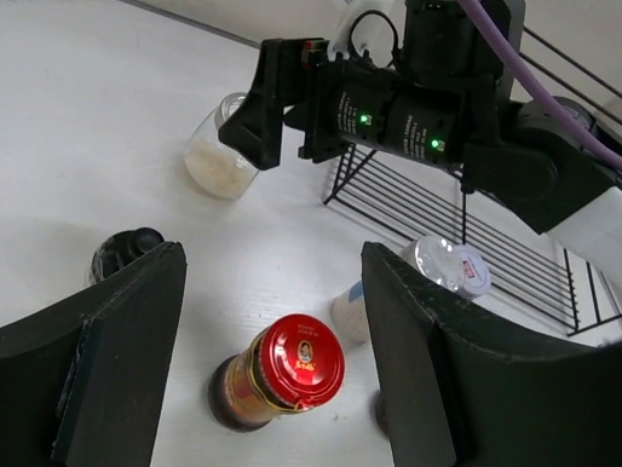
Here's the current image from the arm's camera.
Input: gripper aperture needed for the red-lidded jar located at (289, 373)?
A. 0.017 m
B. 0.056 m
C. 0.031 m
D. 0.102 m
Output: B. 0.056 m
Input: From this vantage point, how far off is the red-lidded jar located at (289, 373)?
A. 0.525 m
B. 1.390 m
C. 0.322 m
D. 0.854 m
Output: C. 0.322 m
